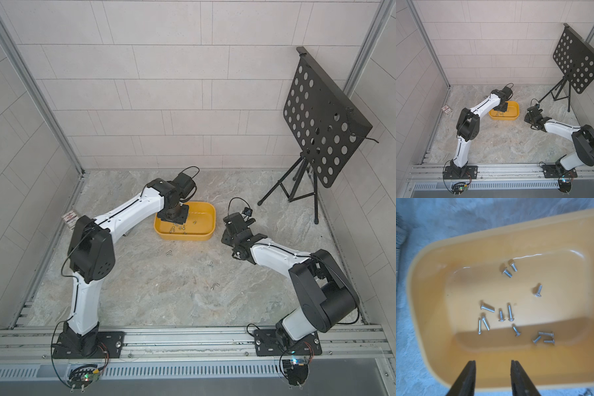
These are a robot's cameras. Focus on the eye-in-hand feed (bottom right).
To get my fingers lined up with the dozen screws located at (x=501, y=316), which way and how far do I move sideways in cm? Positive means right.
+1.0
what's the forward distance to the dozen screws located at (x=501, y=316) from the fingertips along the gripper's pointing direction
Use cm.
8.2
